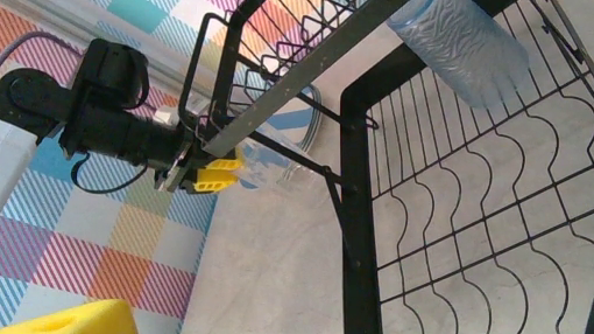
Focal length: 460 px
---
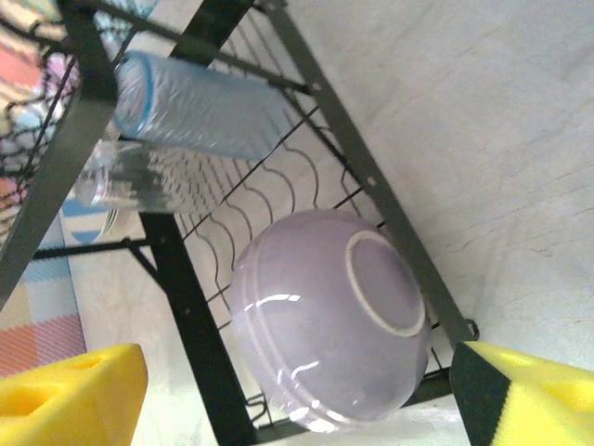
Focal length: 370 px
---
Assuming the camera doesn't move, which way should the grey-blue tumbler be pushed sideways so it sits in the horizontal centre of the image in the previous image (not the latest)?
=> Left
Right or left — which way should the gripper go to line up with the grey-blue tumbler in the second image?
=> Left
